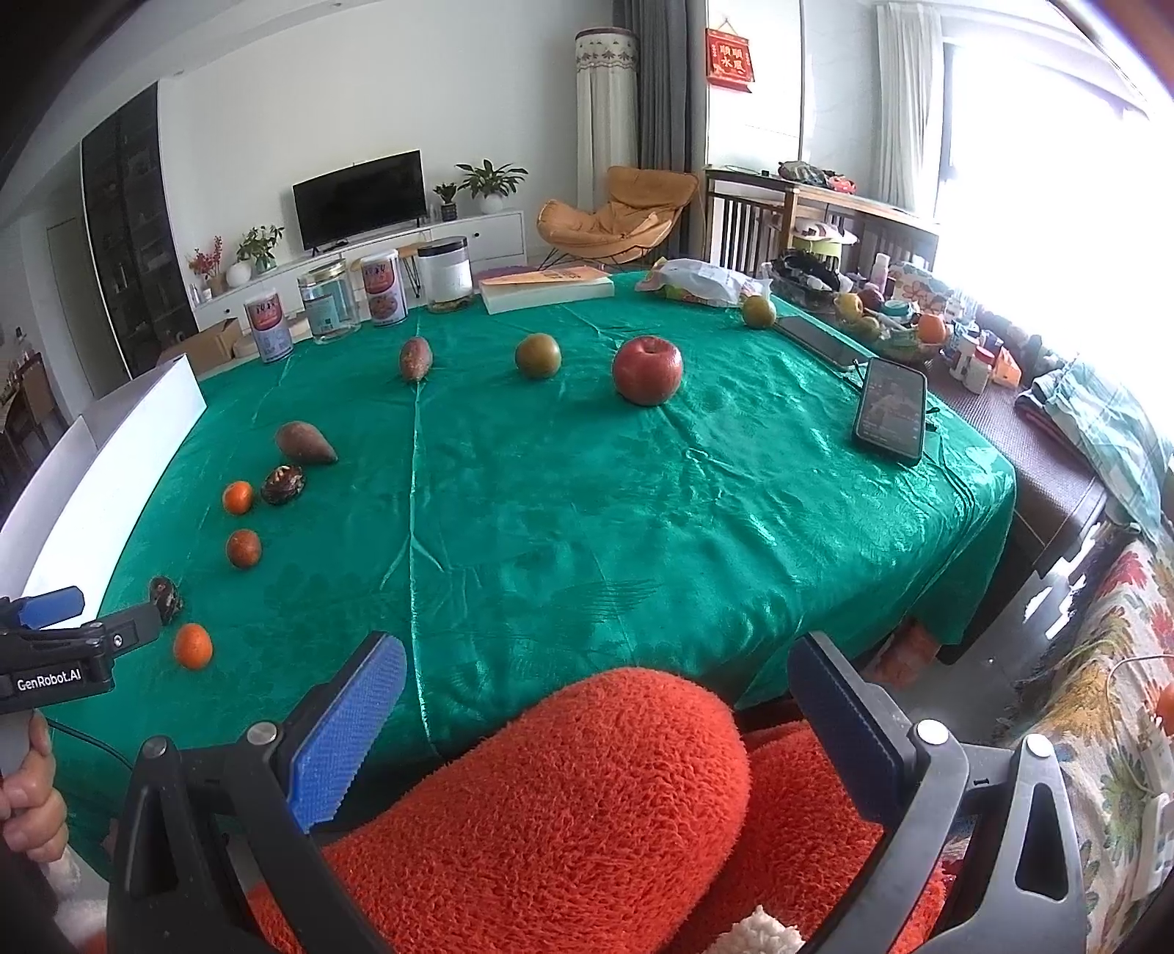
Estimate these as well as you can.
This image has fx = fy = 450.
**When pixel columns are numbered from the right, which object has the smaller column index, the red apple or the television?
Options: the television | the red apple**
the red apple

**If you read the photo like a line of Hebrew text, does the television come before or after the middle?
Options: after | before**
after

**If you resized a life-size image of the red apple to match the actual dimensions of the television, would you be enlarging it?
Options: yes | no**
yes

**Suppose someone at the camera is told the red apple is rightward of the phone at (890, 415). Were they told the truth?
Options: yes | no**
no

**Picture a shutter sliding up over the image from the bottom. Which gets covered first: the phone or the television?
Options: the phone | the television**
the phone

